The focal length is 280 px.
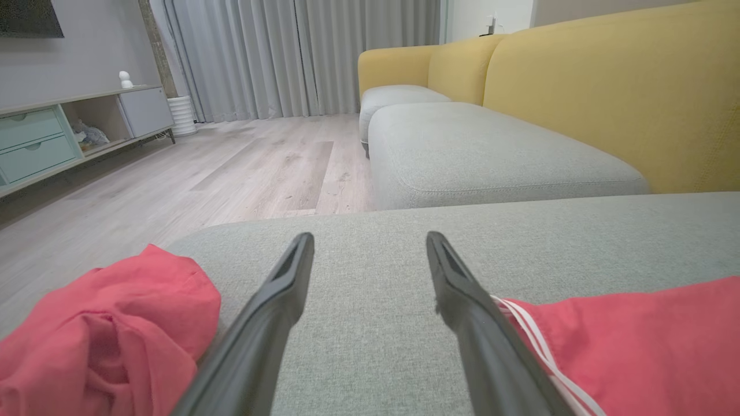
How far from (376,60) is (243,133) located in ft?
4.83

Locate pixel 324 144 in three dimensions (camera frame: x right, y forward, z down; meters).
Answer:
(-0.366, 2.224, -0.600)

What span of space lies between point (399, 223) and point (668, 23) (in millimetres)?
784

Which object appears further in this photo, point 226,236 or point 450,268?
point 226,236

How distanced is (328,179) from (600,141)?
1.17 m

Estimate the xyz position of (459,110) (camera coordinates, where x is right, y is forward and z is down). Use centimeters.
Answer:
(38.5, 121.4, -47.6)

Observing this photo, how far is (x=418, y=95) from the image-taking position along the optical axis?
5.981 ft

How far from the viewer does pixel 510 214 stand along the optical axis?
377 millimetres

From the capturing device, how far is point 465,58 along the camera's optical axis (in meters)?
1.64

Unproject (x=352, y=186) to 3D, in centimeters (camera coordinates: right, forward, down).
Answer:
(-9.1, 145.9, -17.5)

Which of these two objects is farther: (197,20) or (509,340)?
(197,20)

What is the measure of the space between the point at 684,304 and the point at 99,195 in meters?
2.21

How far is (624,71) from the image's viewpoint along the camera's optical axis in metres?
0.67

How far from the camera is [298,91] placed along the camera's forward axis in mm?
3370

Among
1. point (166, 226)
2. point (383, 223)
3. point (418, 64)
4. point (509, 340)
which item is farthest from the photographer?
point (418, 64)

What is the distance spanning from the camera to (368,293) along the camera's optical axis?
0.25 meters

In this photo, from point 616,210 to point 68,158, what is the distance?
240.9cm

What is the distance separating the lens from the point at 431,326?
218 mm

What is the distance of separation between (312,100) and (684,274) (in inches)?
144.61

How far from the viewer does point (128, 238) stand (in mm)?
1109

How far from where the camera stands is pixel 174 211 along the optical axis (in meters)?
1.30

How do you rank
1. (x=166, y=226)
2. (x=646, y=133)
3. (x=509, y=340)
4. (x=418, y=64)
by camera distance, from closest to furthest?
(x=509, y=340) < (x=646, y=133) < (x=166, y=226) < (x=418, y=64)

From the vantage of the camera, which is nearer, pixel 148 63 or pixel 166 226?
pixel 166 226
